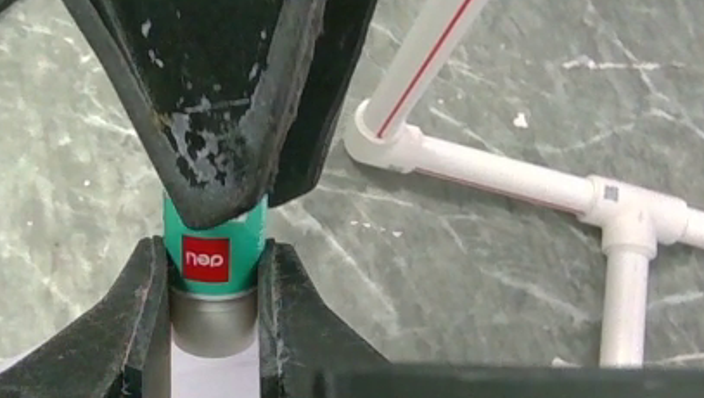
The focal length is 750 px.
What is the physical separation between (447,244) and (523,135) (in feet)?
0.355

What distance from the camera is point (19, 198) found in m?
0.464

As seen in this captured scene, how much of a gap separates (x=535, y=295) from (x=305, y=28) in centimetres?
44.9

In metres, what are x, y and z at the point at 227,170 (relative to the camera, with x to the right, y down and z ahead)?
(-0.019, -0.004, 0.112)

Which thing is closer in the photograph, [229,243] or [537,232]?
[229,243]

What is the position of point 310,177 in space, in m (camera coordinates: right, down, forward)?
(-0.008, -0.004, 0.144)

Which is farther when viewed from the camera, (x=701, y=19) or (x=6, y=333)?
(x=701, y=19)

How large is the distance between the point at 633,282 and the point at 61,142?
0.390m

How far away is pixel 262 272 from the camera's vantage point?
129mm

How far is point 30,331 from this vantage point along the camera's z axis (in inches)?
17.29

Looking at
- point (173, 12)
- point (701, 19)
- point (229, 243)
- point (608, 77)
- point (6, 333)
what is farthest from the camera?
point (701, 19)

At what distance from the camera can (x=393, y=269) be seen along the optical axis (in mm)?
510

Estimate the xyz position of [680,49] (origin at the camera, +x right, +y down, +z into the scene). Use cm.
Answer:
(26.1, -12.1, 63.5)

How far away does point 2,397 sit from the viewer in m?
0.072

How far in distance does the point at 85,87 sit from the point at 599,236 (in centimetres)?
37.6

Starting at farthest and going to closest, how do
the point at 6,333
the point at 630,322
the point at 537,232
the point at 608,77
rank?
1. the point at 608,77
2. the point at 537,232
3. the point at 630,322
4. the point at 6,333

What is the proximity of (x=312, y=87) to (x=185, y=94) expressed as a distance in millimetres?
34

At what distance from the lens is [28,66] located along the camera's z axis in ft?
1.627

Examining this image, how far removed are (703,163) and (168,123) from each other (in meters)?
0.568

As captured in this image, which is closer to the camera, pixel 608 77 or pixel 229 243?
pixel 229 243

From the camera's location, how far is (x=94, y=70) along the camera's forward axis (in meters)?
0.507

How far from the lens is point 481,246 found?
0.531m

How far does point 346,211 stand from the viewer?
1.691 feet
